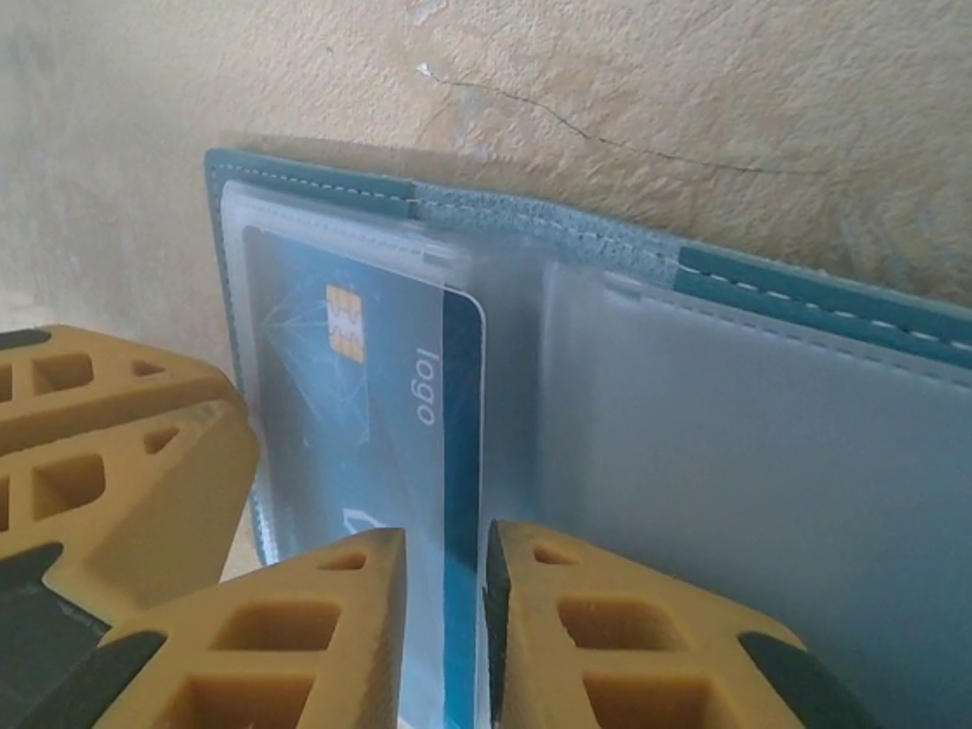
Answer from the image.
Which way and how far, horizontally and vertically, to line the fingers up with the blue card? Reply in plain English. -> That's 1.2 cm left and 2.1 cm up.
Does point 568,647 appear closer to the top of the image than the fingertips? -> No.
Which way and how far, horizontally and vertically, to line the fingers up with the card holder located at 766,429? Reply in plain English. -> That's 3.3 cm right and 3.0 cm up.
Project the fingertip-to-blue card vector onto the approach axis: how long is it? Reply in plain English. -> Approx. 1.9 cm.
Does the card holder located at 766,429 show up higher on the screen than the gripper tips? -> Yes.
